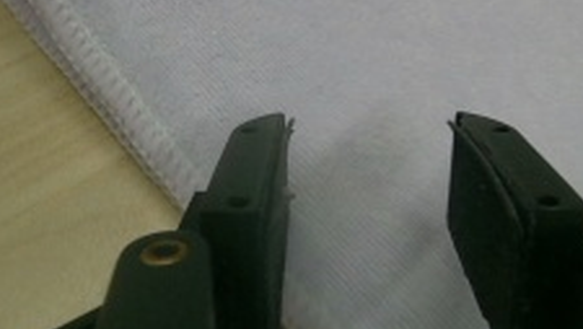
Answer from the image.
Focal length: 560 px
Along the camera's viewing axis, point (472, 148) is 8.9 centimetres out.
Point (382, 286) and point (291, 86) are 4.8 centimetres apart.
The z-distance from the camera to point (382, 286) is 10.3 centimetres.
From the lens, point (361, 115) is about 12.6 centimetres away.
